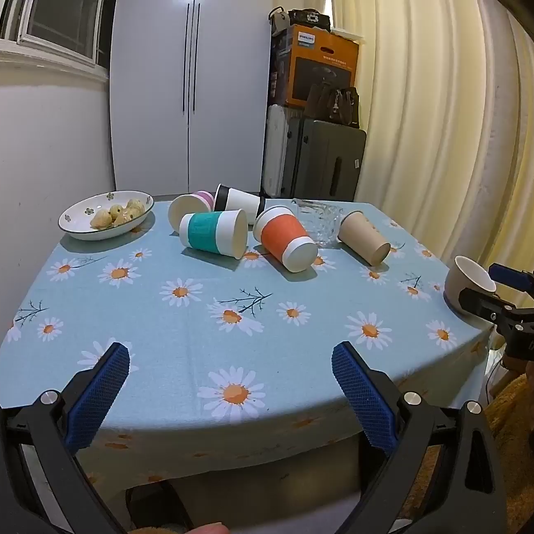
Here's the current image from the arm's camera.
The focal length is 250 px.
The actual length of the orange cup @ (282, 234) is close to 0.11 m.
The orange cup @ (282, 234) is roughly 0.06 m across.
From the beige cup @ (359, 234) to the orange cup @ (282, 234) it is 0.15 m.
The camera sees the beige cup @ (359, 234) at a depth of 0.39 m.
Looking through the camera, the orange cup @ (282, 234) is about 0.35 m away.
